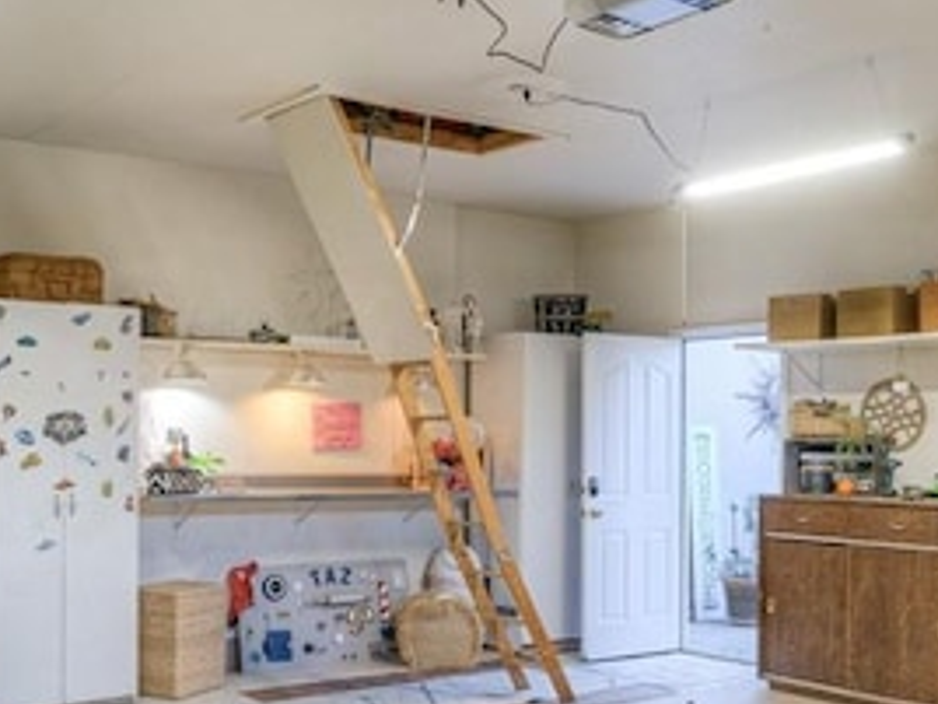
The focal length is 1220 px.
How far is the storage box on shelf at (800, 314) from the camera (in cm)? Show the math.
Edge pixels: (765, 318), (834, 318)
Physical span ~ 38.7 cm
Span in pixels = 834 - 765 = 69 px
Distance from the camera = focal length * physical span / span in pixels = 1220 * 38.7 / 69 = 684.3 cm
